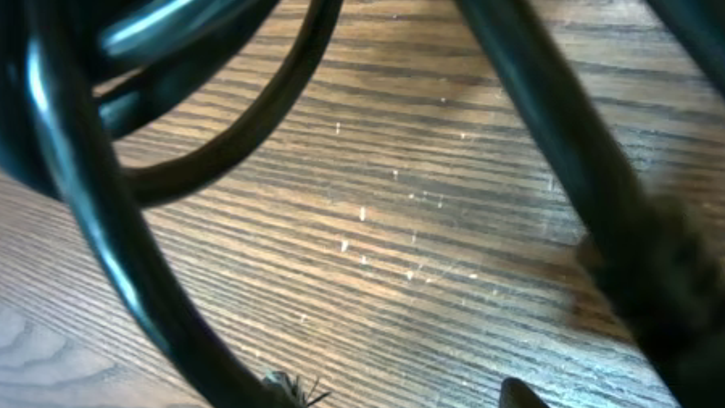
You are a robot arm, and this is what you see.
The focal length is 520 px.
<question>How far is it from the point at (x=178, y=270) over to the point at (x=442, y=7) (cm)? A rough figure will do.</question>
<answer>about 12 cm</answer>
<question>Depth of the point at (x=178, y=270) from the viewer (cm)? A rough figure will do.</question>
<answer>about 18 cm</answer>
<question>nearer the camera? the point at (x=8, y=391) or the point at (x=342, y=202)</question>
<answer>the point at (x=342, y=202)</answer>
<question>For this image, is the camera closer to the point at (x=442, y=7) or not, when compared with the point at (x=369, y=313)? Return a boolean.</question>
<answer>true</answer>
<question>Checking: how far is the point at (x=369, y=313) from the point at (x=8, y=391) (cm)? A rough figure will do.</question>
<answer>about 22 cm</answer>
